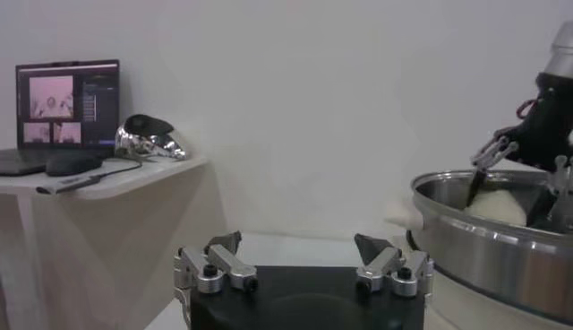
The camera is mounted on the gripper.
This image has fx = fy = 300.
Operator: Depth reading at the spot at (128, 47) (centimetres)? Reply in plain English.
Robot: It's roughly 79.6cm from the lens.
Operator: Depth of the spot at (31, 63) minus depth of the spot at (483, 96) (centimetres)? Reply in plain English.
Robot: It's 27.0cm deeper.
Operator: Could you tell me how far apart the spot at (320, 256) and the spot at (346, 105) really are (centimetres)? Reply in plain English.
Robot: I'd say 35.0cm.
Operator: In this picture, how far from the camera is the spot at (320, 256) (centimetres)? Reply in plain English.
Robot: Approximately 66.1cm.
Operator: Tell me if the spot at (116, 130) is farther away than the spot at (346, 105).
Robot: yes
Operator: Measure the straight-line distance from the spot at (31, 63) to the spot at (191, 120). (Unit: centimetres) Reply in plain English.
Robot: Roughly 56.6cm in a straight line.
